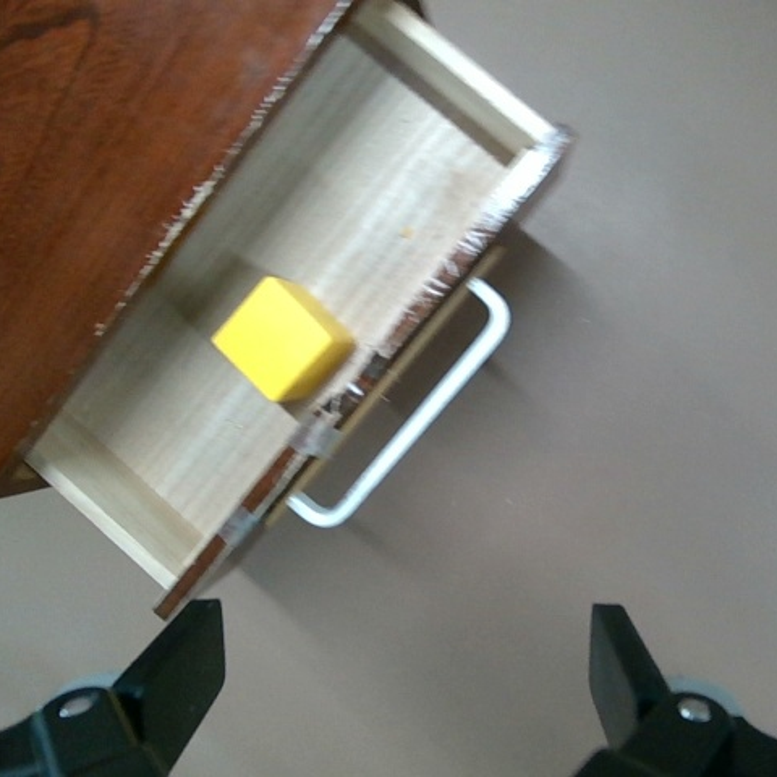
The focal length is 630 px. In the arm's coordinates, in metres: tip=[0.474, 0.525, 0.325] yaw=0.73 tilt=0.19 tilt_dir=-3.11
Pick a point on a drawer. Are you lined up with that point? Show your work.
Drawer: pixel (397, 157)
Spot straight below the gripper: (496, 469)
Gap right in the image ≈ -0.046 m
Gap up in the image ≈ 0.199 m
Image right, in the arm's axes = (cos(yaw), sin(yaw)) = (cos(0.73), sin(0.73)) = (0.745, 0.667)
Image up, in the arm's axes = (-sin(yaw), cos(yaw)) = (-0.667, 0.745)
Move = gap right × image right + gap up × image up = -0.046 × (0.745, 0.667) + 0.199 × (-0.667, 0.745) = (-0.167, 0.118) m
Target = tip + move = (0.474, 0.525) + (-0.167, 0.118) = (0.307, 0.643) m
Length of the move = √((-0.167)² + 0.118²) = 0.204 m
Lined up (within 0.02 m)? 0.204 ≥ 0.02, so no
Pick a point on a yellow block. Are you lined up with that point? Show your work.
Yellow block: pixel (285, 343)
Spot straight below the gripper: (496, 469)
Gap right in the image ≈ -0.099 m
Gap up in the image ≈ 0.086 m
Image right, in the arm's axes = (cos(yaw), sin(yaw)) = (cos(0.73), sin(0.73)) = (0.745, 0.667)
Image up, in the arm's axes = (-sin(yaw), cos(yaw)) = (-0.667, 0.745)
Move = gap right × image right + gap up × image up = -0.099 × (0.745, 0.667) + 0.086 × (-0.667, 0.745) = (-0.131, -0.002) m
Target = tip + move = (0.474, 0.525) + (-0.131, -0.002) = (0.343, 0.523) m
Length of the move = √((-0.131)² + (-0.002)²) = 0.131 m
Lined up (within 0.02 m)? 0.131 ≥ 0.02, so no
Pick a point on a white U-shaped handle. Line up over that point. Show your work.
White U-shaped handle: pixel (332, 517)
Spot straight below the gripper: (496, 469)
Gap right in the image ≈ -0.082 m
Gap up in the image ≈ -0.010 m
Image right, in the arm's axes = (cos(yaw), sin(yaw)) = (cos(0.73), sin(0.73)) = (0.745, 0.667)
Image up, in the arm's axes = (-sin(yaw), cos(yaw)) = (-0.667, 0.745)
Move = gap right × image right + gap up × image up = -0.082 × (0.745, 0.667) + (-0.010) × (-0.667, 0.745) = (-0.054, -0.062) m
Target = tip + move = (0.474, 0.525) + (-0.054, -0.062) = (0.420, 0.463) m
Length of the move = √((-0.054)² + (-0.062)²) = 0.082 m
Lined up already (within 0.02 m)? 0.082 ≥ 0.02, so no
